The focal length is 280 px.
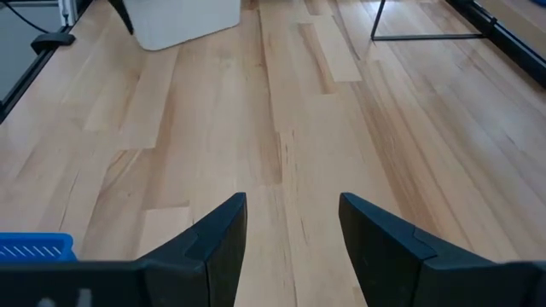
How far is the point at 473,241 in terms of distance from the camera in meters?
0.25

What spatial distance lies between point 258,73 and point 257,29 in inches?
5.26

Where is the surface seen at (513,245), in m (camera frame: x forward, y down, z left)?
(0.248, 0.080, -0.216)

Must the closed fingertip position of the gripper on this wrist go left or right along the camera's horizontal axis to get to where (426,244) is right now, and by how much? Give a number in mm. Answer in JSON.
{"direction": "right", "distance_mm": 26}

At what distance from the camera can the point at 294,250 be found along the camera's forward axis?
0.24m

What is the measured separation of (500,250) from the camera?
0.24 m

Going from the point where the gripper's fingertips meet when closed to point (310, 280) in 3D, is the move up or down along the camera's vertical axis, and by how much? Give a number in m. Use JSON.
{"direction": "down", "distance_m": 0.084}

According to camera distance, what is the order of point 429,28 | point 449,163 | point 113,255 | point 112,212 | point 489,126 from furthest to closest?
point 429,28, point 489,126, point 449,163, point 112,212, point 113,255

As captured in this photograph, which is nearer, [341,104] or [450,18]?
[341,104]

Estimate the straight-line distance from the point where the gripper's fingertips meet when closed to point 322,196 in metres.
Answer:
0.17

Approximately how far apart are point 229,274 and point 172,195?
0.22 m

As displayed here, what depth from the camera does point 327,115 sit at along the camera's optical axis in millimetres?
351

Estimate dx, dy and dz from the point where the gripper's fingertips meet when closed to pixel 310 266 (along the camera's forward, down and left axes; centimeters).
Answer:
(12.6, 7.5, -2.2)

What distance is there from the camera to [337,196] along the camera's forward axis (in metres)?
0.28

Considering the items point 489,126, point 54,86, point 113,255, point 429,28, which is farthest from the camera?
point 429,28

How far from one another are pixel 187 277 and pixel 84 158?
0.32m

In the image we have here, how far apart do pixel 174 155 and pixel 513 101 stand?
17.46 inches

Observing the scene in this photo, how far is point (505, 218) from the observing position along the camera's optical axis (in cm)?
26.4

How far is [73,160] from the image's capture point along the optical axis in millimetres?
303

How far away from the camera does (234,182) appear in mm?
287

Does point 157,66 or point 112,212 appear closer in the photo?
point 112,212

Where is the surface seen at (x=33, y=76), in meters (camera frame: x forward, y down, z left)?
(0.399, -0.115, 0.344)

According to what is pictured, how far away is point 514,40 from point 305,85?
1.158ft

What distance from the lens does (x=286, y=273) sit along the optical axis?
0.23m

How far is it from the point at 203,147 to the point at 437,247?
27.9cm

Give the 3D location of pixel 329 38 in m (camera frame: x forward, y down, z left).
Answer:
(0.470, -0.198, -0.098)

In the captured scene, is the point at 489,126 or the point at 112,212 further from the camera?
the point at 489,126
